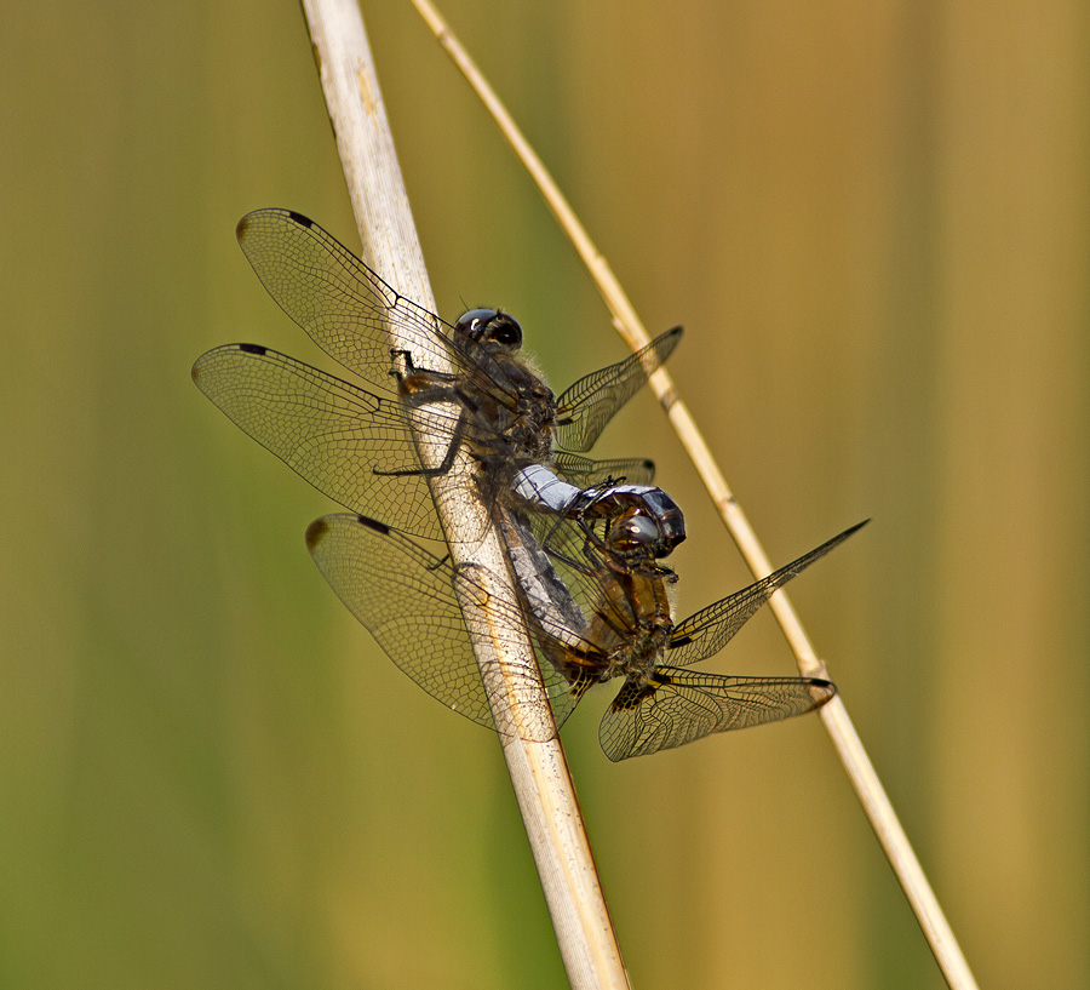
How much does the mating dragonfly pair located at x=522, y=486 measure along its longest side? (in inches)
I'd guess 2.9 in.
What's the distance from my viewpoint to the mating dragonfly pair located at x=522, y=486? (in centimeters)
About 13.1 cm.
